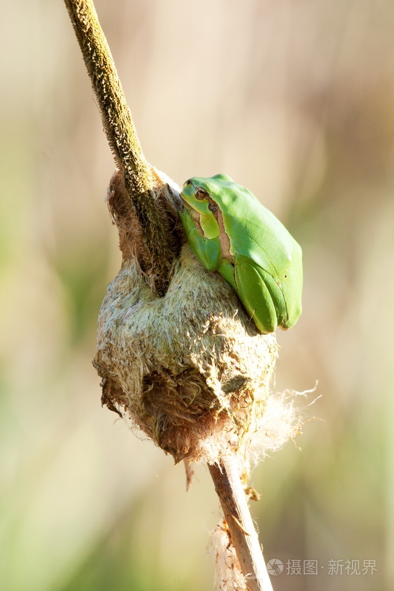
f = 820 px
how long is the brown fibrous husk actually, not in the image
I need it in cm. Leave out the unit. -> 7.3
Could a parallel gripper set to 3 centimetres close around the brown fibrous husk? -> no
